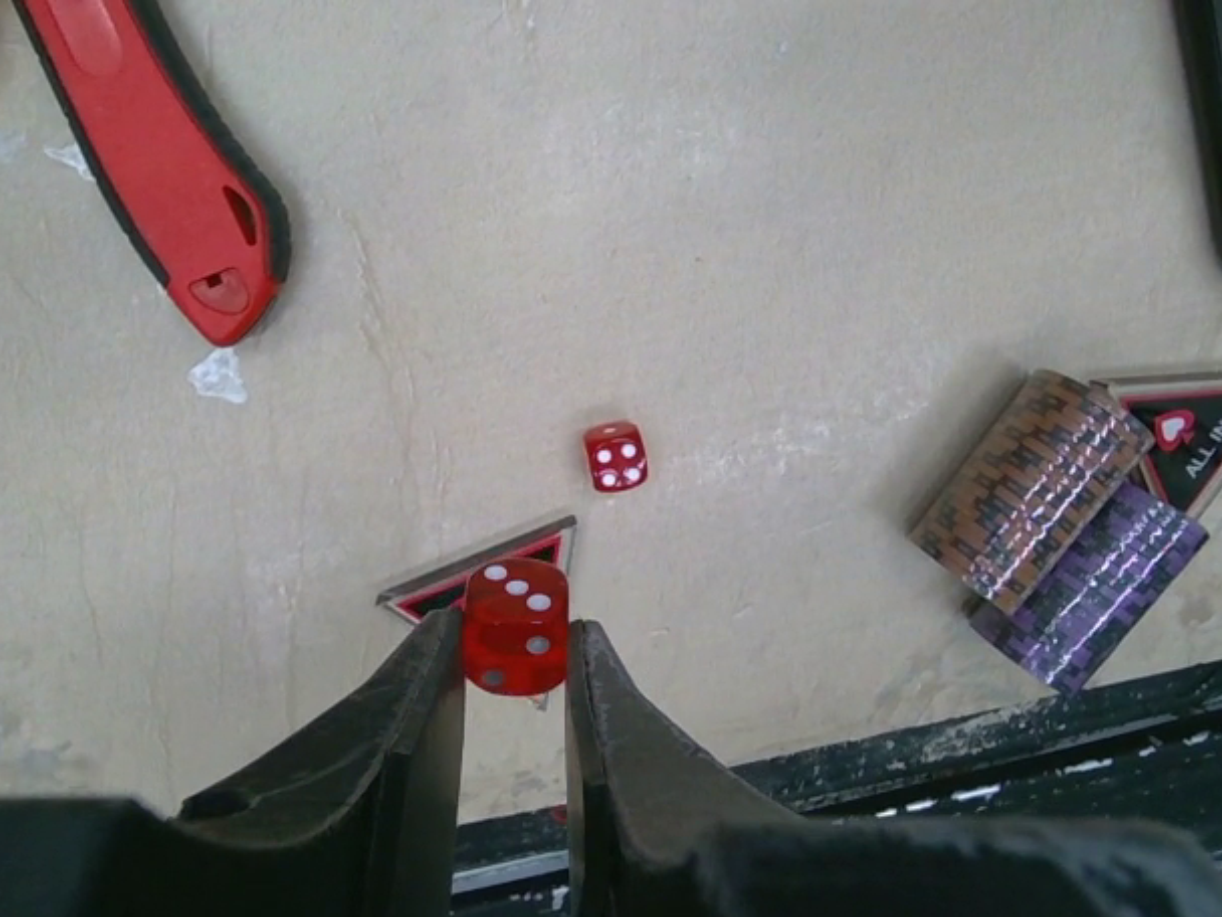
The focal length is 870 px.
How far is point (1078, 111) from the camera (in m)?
0.260
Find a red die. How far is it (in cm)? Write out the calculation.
Pixel: (517, 588)
Edges: (463, 627), (567, 627)
Apparent span = 567 - 463 = 104 px
Physical span ~ 1.6 cm
Depth = focal length * physical span / apparent span = 870 * 1.6 / 104 = 13.4 cm
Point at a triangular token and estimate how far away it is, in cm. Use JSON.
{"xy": [1204, 413], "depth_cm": 28.9}
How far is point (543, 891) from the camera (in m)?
0.031
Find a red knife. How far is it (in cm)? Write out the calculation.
Pixel: (191, 200)
Edges: (100, 187), (215, 113)
Apparent span = sqrt((215 - 100)**2 + (187 - 113)**2) = 137 px
Physical span ~ 3.6 cm
Depth = focal length * physical span / apparent span = 870 * 3.6 / 137 = 22.9 cm
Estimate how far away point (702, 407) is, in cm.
28.0
